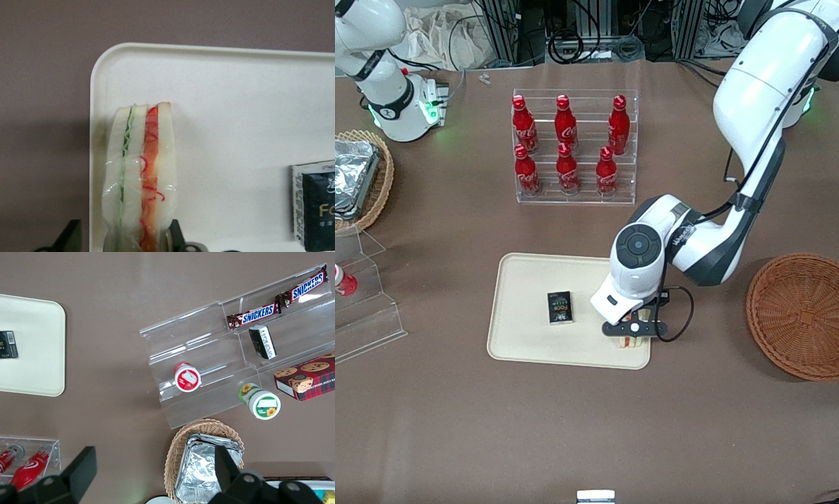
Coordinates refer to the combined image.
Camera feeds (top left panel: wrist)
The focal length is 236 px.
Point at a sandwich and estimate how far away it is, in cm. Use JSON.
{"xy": [141, 180], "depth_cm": 13.7}
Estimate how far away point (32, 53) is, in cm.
20.9
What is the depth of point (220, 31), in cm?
20.5
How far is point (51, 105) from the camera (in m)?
0.215
